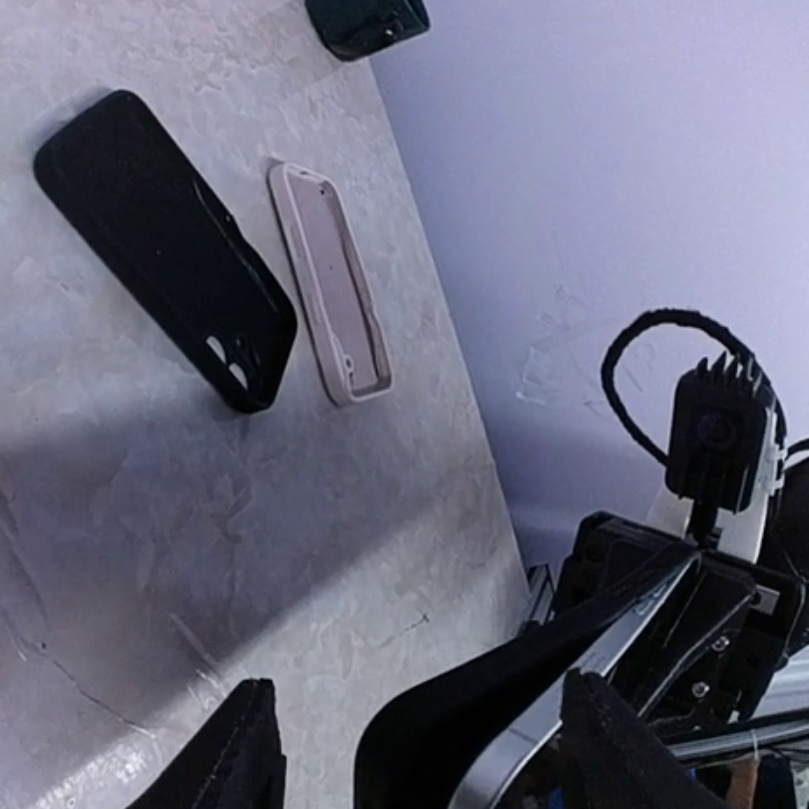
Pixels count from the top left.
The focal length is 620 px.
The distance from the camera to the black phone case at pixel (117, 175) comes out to 22.0 centimeters.
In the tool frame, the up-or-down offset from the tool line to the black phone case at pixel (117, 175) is 7.2 centimeters up.
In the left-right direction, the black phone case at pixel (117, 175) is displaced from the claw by 11.9 centimeters left.
